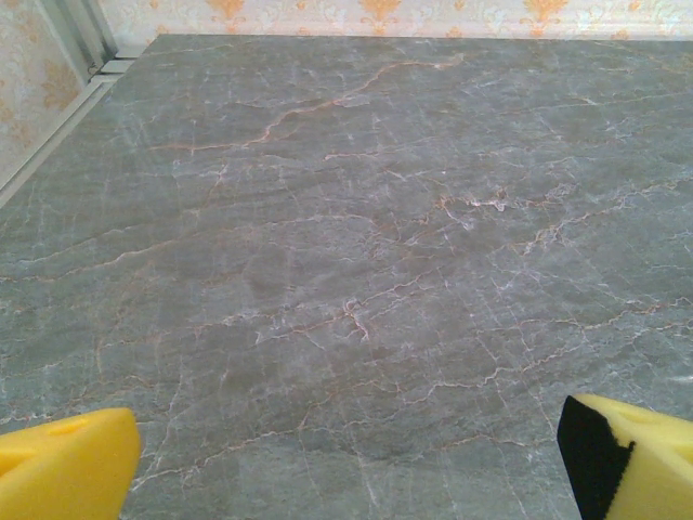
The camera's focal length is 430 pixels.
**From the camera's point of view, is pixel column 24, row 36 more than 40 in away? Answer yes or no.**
no

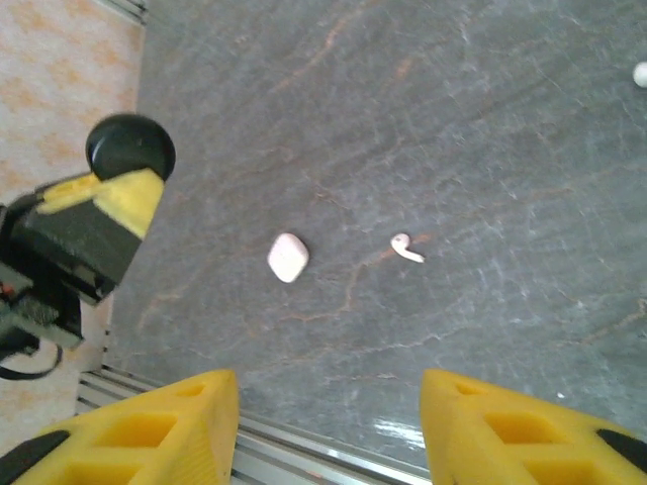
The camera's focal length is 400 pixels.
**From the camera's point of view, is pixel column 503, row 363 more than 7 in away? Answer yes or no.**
yes

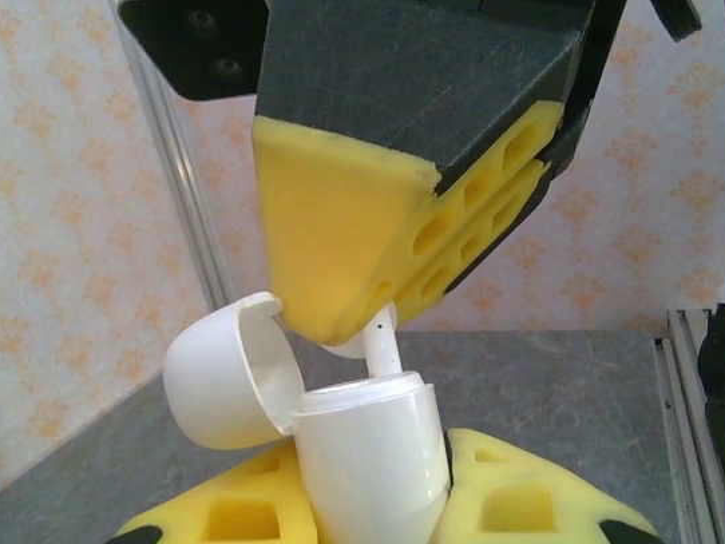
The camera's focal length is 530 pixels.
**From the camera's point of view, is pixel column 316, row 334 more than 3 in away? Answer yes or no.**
yes

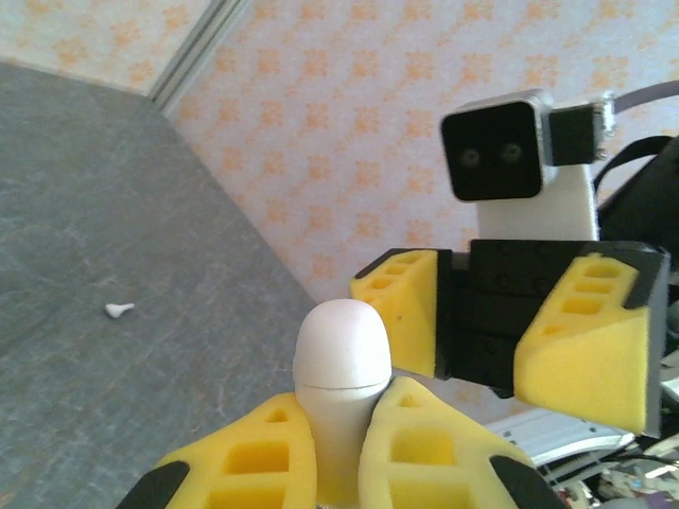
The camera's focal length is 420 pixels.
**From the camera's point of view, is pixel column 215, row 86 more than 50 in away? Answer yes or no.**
no

